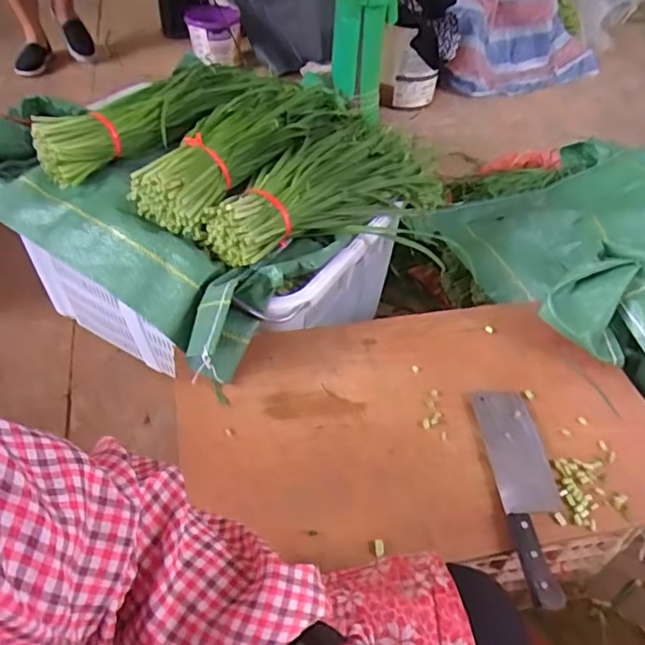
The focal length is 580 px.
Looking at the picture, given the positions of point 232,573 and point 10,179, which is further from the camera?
point 10,179

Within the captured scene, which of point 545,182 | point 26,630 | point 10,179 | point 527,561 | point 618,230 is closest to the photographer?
point 26,630

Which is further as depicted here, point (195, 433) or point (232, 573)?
point (195, 433)

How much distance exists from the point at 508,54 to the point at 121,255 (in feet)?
5.78

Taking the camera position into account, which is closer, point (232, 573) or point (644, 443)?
point (232, 573)

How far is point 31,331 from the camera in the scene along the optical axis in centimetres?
116.7

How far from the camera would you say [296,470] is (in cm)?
66.7

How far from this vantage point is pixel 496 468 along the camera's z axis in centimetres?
68.5

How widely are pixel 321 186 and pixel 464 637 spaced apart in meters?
0.61

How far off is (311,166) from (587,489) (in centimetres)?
56.6

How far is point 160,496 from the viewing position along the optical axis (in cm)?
36.0

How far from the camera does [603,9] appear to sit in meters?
2.21

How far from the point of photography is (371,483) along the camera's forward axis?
66.0cm

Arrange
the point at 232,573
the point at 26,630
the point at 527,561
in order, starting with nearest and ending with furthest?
the point at 26,630, the point at 232,573, the point at 527,561

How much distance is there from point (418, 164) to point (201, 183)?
36.7cm

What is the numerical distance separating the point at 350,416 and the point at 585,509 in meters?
0.29

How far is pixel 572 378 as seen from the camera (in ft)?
2.59

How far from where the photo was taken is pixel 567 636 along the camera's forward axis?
84.0 centimetres

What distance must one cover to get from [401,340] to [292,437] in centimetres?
22.4

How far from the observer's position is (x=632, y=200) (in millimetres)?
1267

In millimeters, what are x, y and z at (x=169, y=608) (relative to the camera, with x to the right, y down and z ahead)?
(-86, 161, 328)

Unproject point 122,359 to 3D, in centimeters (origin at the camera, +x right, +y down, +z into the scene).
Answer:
(-38.9, 7.2, 113.4)

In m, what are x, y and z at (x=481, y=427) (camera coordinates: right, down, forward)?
(0.198, 0.131, 0.722)
